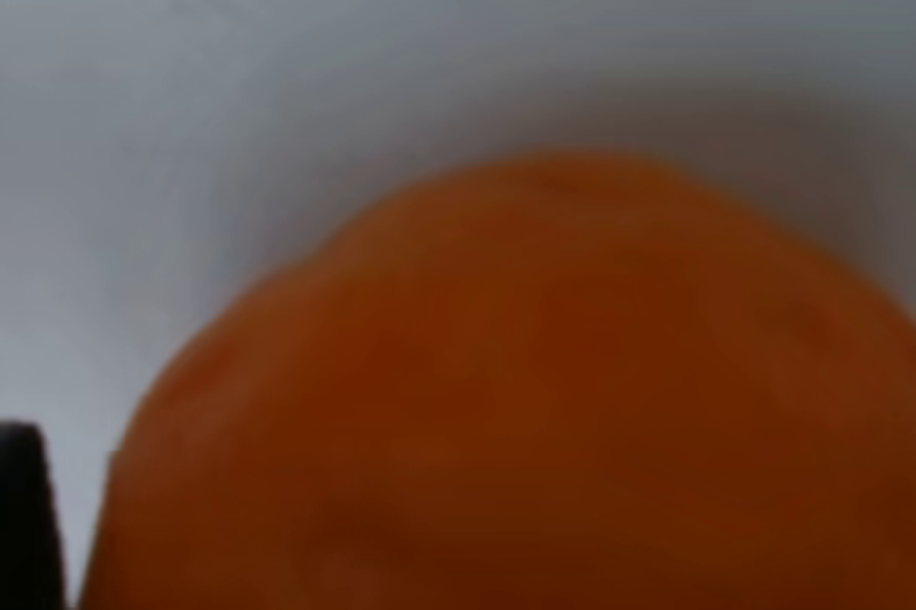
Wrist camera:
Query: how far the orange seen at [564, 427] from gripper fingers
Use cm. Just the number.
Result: 2.7
